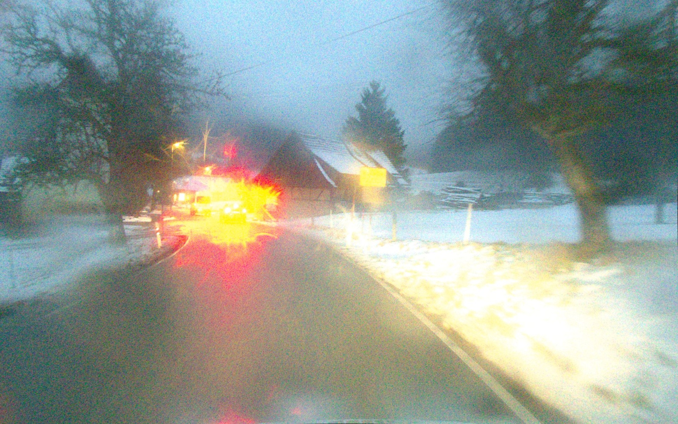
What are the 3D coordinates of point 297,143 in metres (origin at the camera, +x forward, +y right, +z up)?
(56.73, -4.65, 6.20)

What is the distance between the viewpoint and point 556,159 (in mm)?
9205

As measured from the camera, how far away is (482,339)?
6.64 metres

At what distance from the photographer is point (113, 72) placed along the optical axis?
77.5 feet

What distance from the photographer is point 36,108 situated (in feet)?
90.0

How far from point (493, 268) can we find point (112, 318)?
6611 millimetres

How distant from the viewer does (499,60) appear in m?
9.61

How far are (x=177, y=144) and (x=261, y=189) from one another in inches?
929

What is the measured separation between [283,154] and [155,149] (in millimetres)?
29147

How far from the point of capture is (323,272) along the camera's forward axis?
13.7m

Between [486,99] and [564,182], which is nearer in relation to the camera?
[564,182]

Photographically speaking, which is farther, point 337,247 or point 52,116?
point 52,116

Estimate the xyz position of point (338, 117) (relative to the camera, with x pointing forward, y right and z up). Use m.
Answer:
(20.06, -0.20, 3.04)

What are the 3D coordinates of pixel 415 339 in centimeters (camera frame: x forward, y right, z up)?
(675, 84, -147)

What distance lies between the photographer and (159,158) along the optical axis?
86.3 ft

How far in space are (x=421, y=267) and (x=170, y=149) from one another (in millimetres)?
20718

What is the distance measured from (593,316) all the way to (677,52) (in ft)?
10.8

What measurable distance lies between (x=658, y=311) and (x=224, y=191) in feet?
162

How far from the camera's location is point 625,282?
23.6 feet

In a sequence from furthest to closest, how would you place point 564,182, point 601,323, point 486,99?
point 486,99 > point 564,182 > point 601,323

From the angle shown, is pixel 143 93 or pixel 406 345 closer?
pixel 406 345

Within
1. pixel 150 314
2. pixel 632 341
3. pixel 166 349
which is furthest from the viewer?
pixel 150 314

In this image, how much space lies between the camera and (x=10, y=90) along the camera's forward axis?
25.9 m
